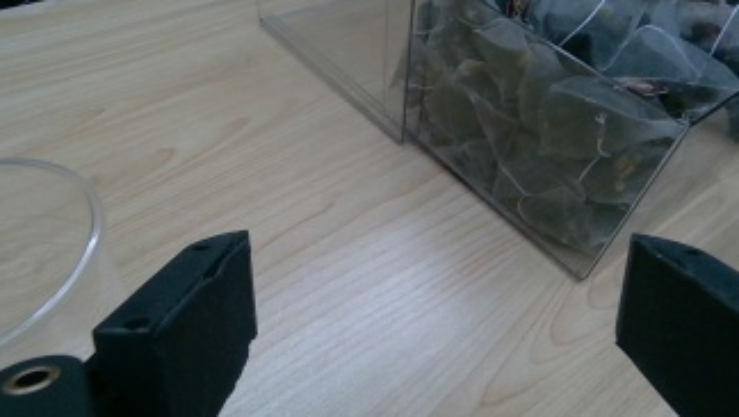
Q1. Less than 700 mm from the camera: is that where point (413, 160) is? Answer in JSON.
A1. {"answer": true}

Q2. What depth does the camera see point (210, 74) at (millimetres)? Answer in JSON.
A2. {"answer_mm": 355}

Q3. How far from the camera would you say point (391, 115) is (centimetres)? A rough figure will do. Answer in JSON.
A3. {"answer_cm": 30}

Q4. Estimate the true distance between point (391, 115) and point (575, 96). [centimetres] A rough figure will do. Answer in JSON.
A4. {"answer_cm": 12}

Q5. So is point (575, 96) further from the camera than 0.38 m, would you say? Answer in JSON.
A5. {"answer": false}

